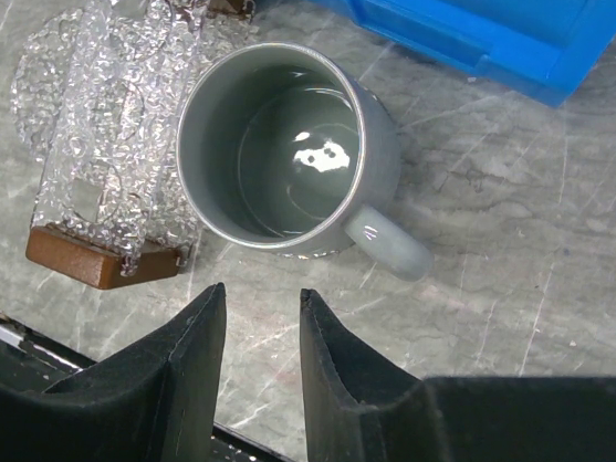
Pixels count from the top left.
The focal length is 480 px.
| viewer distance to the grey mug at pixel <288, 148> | 29.2 cm |
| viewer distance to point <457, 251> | 27.6 cm |
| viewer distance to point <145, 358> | 8.6 cm |
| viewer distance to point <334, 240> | 22.5 cm |
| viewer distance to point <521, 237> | 26.8 cm |
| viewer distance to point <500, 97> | 26.9 cm |
